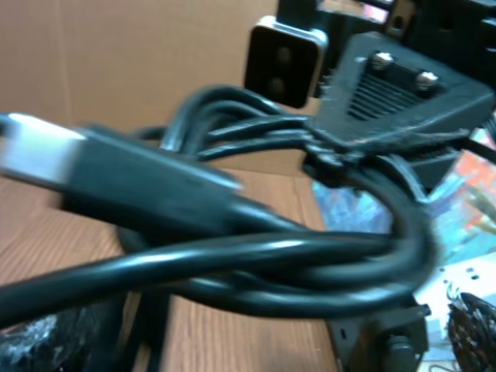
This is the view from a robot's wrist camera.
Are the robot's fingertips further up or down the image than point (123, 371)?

up

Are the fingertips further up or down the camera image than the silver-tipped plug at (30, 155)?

down

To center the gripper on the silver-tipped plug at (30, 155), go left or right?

left

